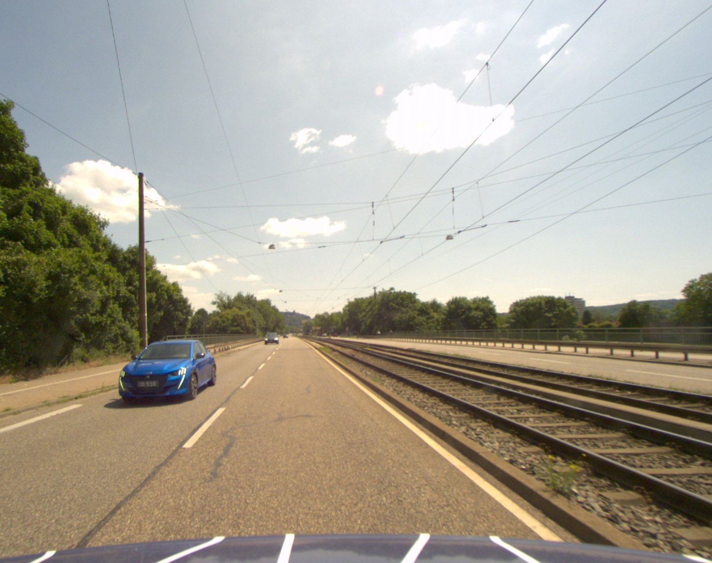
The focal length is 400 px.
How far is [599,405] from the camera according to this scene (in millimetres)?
8684

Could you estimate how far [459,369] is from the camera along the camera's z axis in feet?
50.2

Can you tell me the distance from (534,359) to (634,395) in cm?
1286

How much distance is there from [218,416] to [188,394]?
59.9 inches

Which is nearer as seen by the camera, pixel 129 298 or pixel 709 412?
pixel 709 412

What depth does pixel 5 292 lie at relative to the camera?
1132 cm

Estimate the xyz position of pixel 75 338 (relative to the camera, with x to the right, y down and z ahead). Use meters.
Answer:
(-13.00, 2.50, 16.35)

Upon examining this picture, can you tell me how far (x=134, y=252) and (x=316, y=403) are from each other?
22401 millimetres

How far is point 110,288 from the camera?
65.4 feet

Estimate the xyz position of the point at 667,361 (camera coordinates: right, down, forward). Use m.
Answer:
(13.42, 3.73, 19.87)

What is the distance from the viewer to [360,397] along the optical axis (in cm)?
972

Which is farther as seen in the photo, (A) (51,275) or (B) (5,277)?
(A) (51,275)

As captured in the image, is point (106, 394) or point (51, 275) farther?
point (51, 275)

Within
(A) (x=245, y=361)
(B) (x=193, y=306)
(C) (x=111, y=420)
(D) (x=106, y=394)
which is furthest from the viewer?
(B) (x=193, y=306)

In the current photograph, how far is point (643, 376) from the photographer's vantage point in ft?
50.3

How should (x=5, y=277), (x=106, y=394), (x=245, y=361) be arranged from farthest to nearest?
(x=245, y=361) > (x=5, y=277) > (x=106, y=394)

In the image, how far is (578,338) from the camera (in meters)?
30.8

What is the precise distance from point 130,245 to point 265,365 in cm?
1845

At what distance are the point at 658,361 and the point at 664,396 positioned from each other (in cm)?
1220

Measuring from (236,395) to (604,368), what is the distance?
15.4 metres

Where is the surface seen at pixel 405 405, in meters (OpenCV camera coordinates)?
(0.98, 2.62, 8.43)

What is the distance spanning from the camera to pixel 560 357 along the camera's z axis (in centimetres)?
2396

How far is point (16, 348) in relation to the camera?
12076mm
